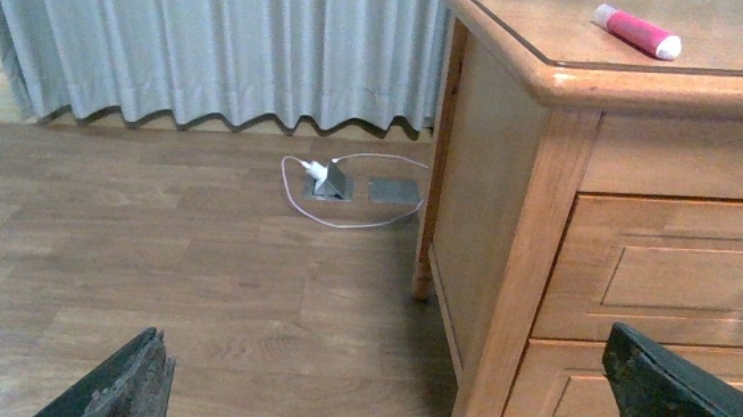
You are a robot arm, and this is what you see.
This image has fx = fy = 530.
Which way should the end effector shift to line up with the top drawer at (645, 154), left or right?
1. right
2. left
1. right
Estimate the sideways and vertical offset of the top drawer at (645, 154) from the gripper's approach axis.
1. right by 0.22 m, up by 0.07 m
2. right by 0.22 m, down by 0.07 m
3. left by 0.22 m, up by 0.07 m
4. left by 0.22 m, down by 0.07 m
2. right by 0.22 m, down by 0.07 m
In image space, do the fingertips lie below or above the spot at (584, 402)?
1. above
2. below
1. above
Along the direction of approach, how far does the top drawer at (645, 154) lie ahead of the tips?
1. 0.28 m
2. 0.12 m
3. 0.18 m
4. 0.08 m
1. 0.28 m
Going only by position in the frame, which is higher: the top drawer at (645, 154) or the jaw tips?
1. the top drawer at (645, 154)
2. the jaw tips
1. the top drawer at (645, 154)
